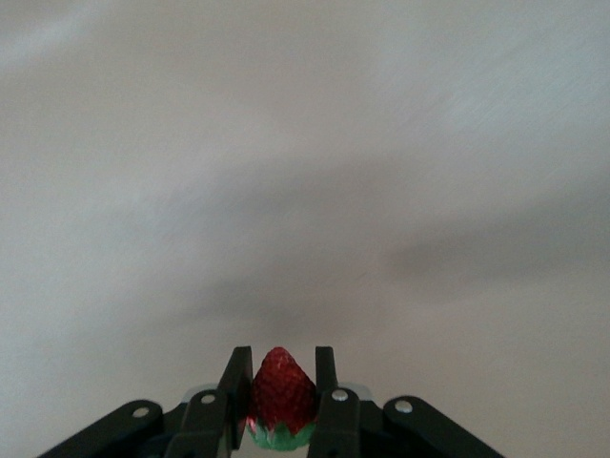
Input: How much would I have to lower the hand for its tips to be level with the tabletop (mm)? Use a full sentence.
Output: The tool tip's height over the tabletop is 102mm.
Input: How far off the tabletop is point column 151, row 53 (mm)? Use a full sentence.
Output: Relative to the tabletop, the height of point column 151, row 53 is 0mm.
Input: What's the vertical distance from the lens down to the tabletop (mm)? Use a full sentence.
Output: The lens's height over the tabletop is 242mm.
